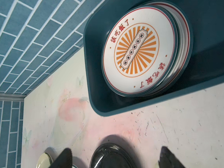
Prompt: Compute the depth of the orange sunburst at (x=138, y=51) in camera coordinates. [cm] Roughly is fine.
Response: I'd estimate 28 centimetres.

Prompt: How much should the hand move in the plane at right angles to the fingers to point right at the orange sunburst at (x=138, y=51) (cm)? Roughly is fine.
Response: 6 centimetres right and 1 centimetre up, then it's aligned.

